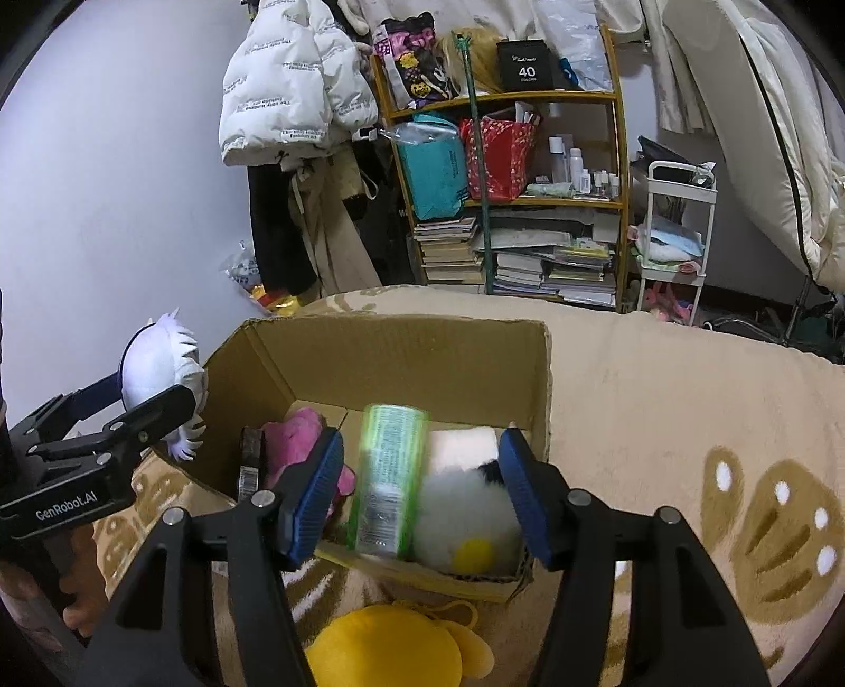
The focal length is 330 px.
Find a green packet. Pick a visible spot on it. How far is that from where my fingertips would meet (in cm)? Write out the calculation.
Where the fingertips would meet: at (423, 440), depth ≈ 12.9 cm
Green packet: at (391, 476), depth ≈ 14.1 cm
Forward = object depth - fingertip depth = 14.1 - 12.9 = 1.2 cm
Right of the fingertips ≈ -1.5 cm
Down from the fingertips ≈ 2.1 cm
Straight-line distance = √(forward² + right² + down²) = √(1.2² + (-1.5)² + 2.1²) = 2.8 cm
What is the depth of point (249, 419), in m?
0.266
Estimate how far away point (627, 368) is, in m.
0.288
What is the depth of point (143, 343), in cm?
12.7
